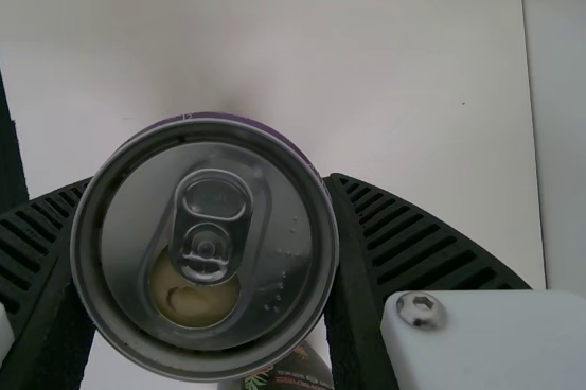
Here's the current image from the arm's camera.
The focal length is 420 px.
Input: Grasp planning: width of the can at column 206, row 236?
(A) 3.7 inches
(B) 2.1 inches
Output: B
